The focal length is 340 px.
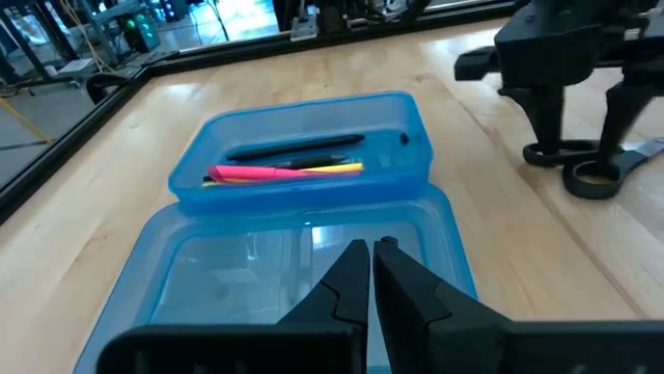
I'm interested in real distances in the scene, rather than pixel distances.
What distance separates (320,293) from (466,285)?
0.150 meters

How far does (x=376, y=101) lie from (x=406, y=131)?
45 mm

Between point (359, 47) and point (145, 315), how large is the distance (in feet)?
1.794

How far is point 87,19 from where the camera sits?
10.407ft

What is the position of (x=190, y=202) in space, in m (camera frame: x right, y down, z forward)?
(-0.114, 0.009, 0.265)

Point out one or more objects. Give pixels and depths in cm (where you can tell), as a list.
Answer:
- pink pen [281,172]
- yellow pencil [350,167]
- black pen [298,147]: 35.0 cm

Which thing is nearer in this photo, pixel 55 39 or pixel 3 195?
pixel 3 195

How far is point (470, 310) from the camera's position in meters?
0.063

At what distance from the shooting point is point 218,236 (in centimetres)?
27.2

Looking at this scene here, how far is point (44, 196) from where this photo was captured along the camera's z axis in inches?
14.34

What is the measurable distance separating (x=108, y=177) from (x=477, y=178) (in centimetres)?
39.0

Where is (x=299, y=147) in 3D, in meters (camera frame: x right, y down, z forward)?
(-0.037, -0.045, 0.350)

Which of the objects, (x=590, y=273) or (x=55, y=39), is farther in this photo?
(x=55, y=39)

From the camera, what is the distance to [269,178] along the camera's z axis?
0.992ft

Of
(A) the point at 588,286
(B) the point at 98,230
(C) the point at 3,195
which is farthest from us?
(C) the point at 3,195

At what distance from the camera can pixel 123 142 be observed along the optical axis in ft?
1.445

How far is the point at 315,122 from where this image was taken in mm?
369

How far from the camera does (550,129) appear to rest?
252 mm
